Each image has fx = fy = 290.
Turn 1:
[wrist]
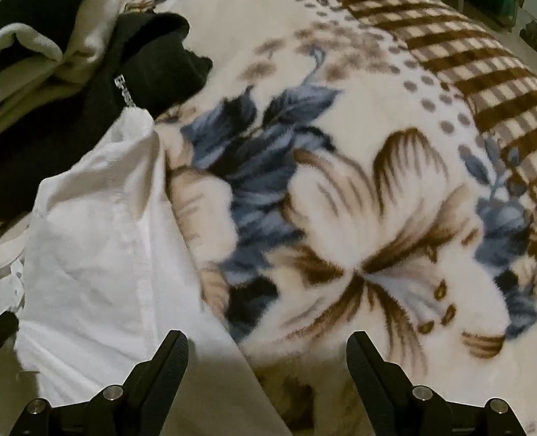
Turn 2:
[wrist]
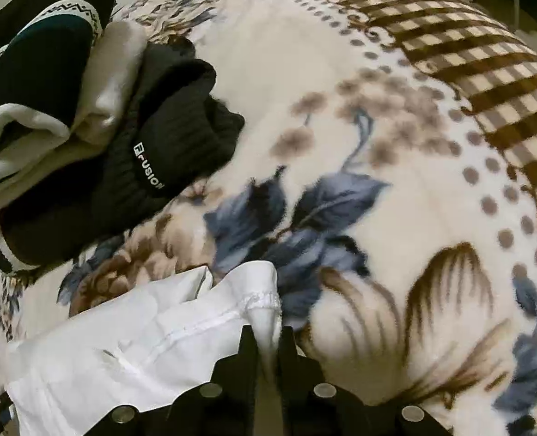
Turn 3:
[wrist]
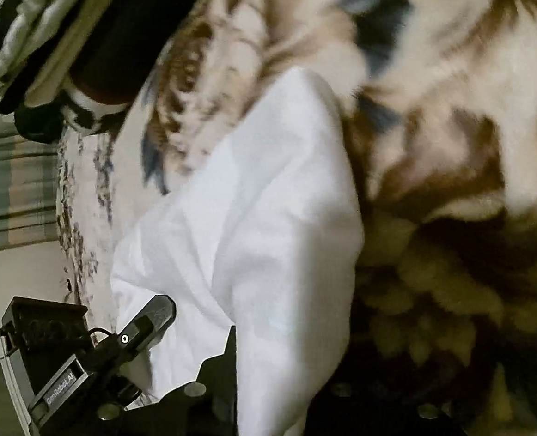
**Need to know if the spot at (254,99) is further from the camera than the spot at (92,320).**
Nope

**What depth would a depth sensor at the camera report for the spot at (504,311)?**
Looks like 0.075 m.

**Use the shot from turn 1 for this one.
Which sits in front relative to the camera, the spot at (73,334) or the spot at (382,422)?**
It looks like the spot at (382,422) is nearer.

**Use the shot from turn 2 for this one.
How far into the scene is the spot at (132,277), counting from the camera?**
0.199 m.

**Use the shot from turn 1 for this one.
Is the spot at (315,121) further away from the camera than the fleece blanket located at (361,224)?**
Yep

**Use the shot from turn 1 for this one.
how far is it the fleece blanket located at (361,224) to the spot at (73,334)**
About 0.209 m.

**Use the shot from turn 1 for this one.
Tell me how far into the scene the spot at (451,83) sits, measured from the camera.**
Estimated at 0.182 m.

